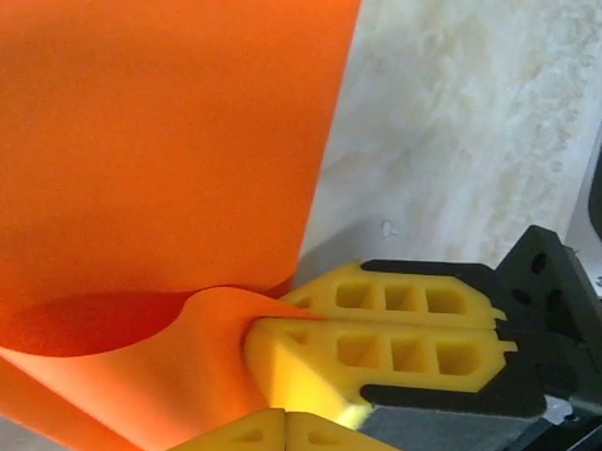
Query: Please verify whether the lens is less than 0.54 m from the tabletop at pixel (487, 75). Answer yes or no.
Result: Yes.
Query: Which is at less depth: pixel (400, 156) or pixel (506, 371)?
Result: Pixel (506, 371).
Query: What distance separates pixel (538, 315) from the camera?
Result: 0.145 m.
Query: Depth of pixel (550, 404) from the viewer?
Result: 0.113 m.
Query: What distance is pixel (137, 302) from the camera at?
Result: 0.108 m.
Query: Need depth of pixel (257, 21) from the camera.
Result: 0.113 m.
Query: what is distance of pixel (492, 354) to the camera
Result: 0.122 m.
Query: what's the real distance the tabletop at pixel (487, 75) to pixel (492, 354)
Result: 0.157 m.
